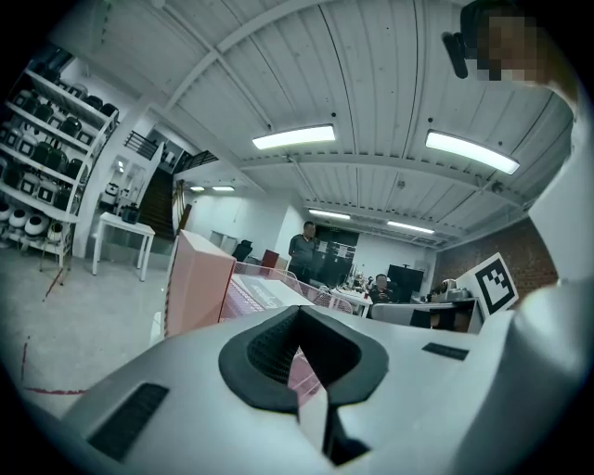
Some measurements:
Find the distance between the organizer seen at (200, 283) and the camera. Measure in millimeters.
157 millimeters
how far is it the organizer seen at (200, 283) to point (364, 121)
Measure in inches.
85.4 inches
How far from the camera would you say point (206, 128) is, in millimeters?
2073 millimeters
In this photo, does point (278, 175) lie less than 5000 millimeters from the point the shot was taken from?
yes
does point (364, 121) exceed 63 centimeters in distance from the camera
yes
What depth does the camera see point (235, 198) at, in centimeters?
450.0 centimeters
